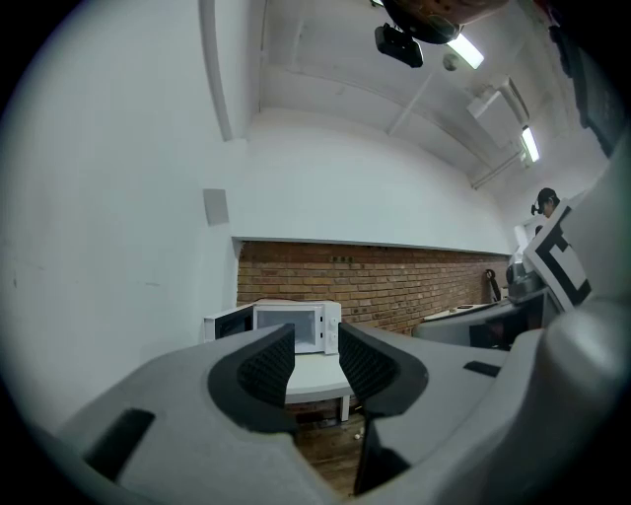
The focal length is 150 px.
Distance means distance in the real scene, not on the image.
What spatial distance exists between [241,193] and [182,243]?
1.740 feet

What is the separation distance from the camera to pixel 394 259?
4.245 ft

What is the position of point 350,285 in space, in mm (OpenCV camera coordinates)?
(267, 266, 1144)

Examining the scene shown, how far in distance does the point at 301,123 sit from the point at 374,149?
84.2 centimetres

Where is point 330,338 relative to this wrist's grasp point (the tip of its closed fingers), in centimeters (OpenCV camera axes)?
(5.8, 35.5, 52.8)

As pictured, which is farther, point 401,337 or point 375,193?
point 375,193

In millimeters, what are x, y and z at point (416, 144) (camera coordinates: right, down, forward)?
(1624, -1753, 1839)

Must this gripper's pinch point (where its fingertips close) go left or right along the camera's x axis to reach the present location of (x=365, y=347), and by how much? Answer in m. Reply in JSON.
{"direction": "right", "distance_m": 0.018}

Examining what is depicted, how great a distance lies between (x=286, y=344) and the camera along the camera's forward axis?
3.72 inches

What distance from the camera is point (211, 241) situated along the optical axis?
0.818m

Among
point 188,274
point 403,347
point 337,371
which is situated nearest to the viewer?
point 403,347

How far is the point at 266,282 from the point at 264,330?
0.992 meters

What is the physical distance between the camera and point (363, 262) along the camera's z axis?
1217 millimetres

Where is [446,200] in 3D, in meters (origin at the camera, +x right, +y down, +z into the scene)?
(1.670, -0.663, 1.508)

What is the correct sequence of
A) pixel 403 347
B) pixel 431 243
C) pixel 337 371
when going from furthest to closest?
pixel 431 243
pixel 337 371
pixel 403 347

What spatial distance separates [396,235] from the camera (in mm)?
1169

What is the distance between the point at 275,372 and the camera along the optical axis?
3.12 inches

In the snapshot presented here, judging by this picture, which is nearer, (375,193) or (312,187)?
(312,187)

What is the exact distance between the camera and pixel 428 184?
4.881ft

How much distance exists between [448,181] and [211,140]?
286.4 centimetres

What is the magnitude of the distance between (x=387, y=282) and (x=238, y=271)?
1.220 m

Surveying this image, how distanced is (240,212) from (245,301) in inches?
24.19

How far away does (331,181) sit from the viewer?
1135 mm

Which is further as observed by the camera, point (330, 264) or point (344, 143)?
point (344, 143)

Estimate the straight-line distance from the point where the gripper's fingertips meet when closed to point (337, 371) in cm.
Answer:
56.8

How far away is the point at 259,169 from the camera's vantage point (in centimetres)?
102.4

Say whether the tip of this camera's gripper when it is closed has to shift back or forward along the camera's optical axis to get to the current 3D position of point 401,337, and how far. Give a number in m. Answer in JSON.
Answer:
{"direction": "back", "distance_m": 0.043}
